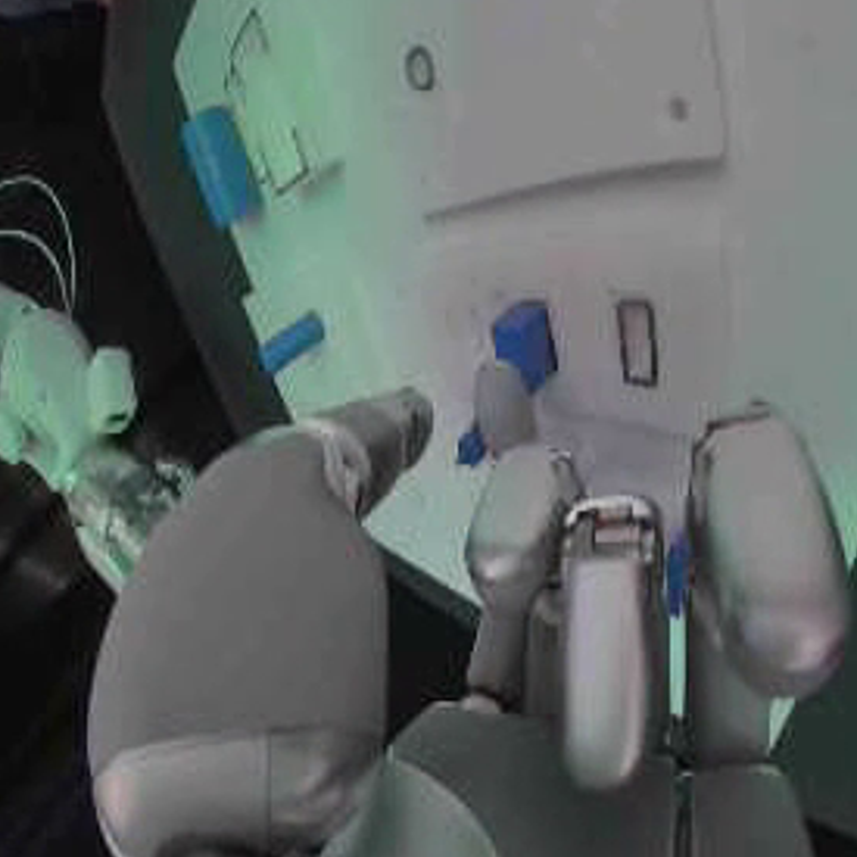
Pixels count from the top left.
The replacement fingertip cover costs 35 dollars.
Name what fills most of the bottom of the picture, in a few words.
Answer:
a grey robotic hand
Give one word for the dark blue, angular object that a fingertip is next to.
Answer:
block
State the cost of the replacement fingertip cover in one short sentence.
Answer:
The replacement fingertip cover costs 35 dollars.
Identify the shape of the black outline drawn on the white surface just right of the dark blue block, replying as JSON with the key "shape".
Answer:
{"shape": "rectangle"}
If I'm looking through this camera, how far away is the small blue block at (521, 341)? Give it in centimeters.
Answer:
roughly 13.2 cm
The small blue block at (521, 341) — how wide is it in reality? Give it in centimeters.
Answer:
roughly 2.7 cm
